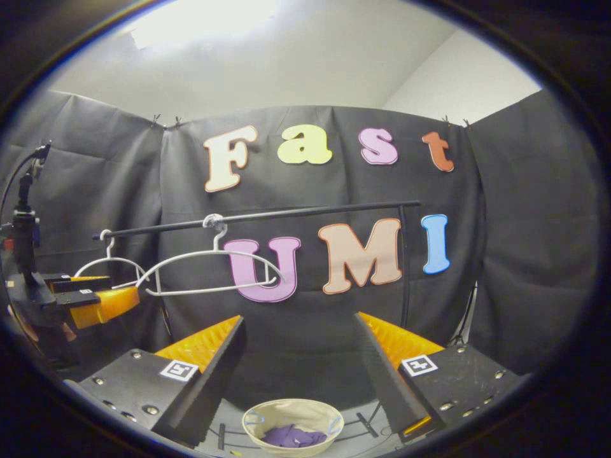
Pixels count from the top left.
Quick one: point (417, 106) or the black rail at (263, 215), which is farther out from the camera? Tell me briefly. Of the black rail at (263, 215) and point (417, 106), the one sitting further away is point (417, 106).
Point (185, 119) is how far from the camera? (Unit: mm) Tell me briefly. From where the picture was taken, point (185, 119) is about 1029 mm away.
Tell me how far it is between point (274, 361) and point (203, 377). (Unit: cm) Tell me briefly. The distance from point (274, 361) to point (203, 377) is 88.1 cm.
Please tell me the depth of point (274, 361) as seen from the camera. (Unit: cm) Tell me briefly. The distance between the lens and point (274, 361) is 71.2 cm.
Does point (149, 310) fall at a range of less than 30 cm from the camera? no
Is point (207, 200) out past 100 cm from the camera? no
